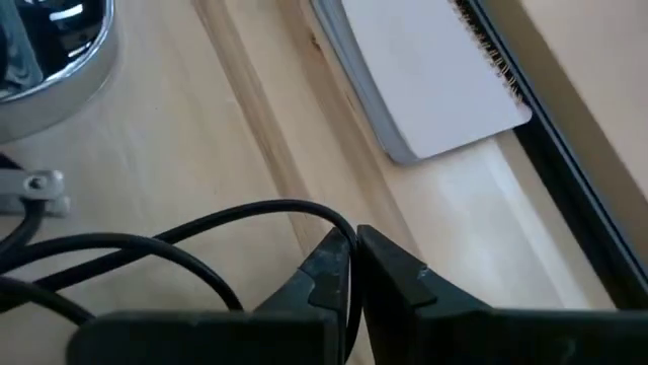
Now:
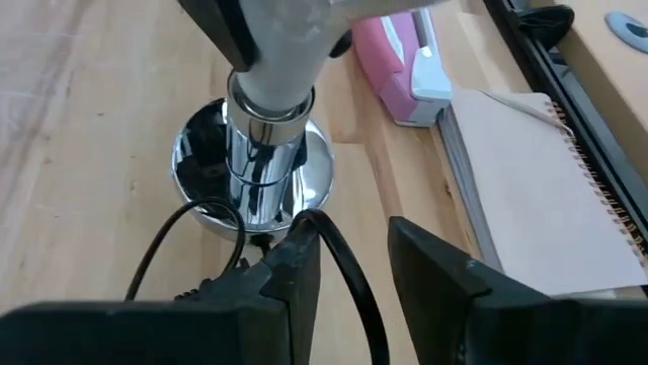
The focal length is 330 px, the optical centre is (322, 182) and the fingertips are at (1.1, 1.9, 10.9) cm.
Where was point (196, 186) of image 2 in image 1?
out of view
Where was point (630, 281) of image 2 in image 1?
[506, 124]
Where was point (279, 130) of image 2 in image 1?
out of view
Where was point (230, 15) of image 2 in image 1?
out of view
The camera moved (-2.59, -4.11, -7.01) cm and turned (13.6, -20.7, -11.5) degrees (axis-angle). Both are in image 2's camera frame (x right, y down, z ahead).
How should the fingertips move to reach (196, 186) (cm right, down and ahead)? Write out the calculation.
In image 1: out of view, so can't triangulate
Depth ≈ 18.3 cm
Right of the camera = (x − centre x) × depth ÷ focal length = (196 − 322) × 18.3 ÷ 330 = -7.0 cm
Down from the camera = (y − centre y) × depth ÷ focal length = (186 − 182) × 18.3 ÷ 330 = 0.2 cm
From the fingertips = (right, down, depth) − fingertips = (-7.0, 0.2, 18.3) − (1.1, 1.9, 10.9) = (-8.1, -1.7, 7.4) cm
Between the fingers? no
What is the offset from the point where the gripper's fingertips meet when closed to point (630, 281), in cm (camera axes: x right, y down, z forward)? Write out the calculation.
In image 1: (506, 124)
Lens distortion: small
Corrected for the turn = (506, 124) rotated by (-13.6, 20.7, 11.5) degrees = (715, 263)
Shift in x = 715 − 630 = 85 px
Pixels from centre = 715 − 322 = 393 px
Depth = (focal length × move right − pixels from centre × move ahead) ÷ shift = (330 × (-2.59) − 393 × (-7.01)) ÷ 85 = (-854.7 − (-2754.93)) ÷ 85 = 1900.23 ÷ 85 = 22.4 cm
Right of the camera ≈ 21.1 cm
Down from the camera ≈ 6.8 cm
From the fingertips = (right, down, depth) − fingertips = (21.1, 6.8, 22.4) − (1.1, 1.9, 10.9) = (20.0, 4.9, 11.5) cm
Between the fingers? no
